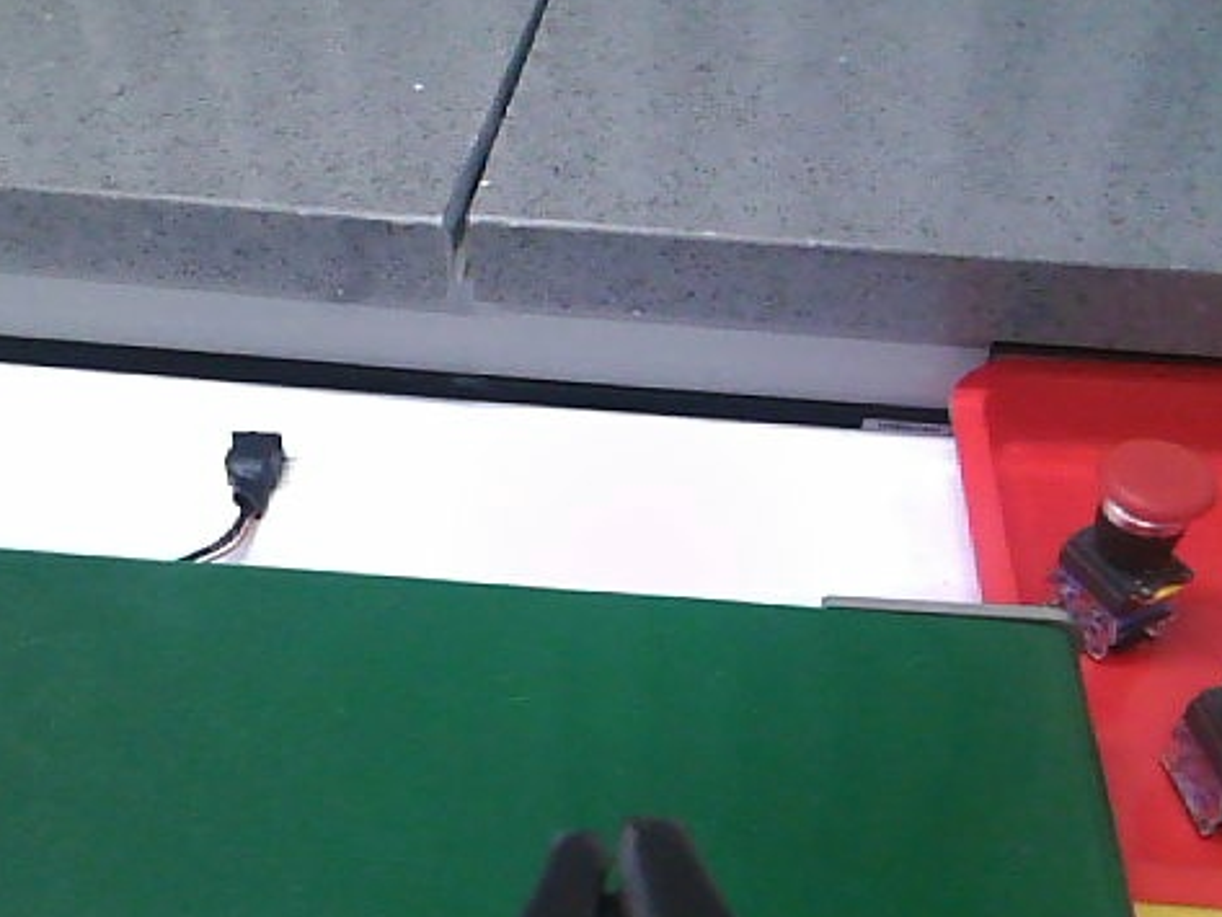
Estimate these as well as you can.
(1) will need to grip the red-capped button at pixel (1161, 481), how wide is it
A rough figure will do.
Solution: Around 4 cm.
